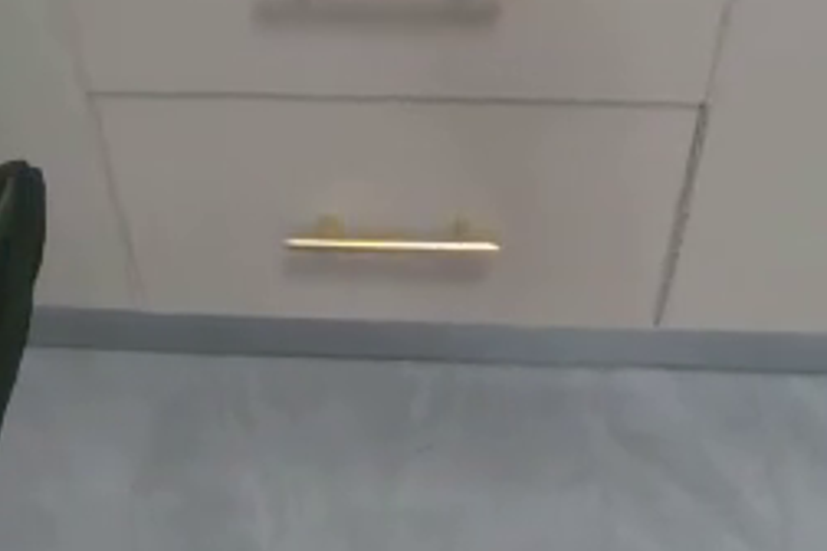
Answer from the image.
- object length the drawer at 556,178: 417 millimeters
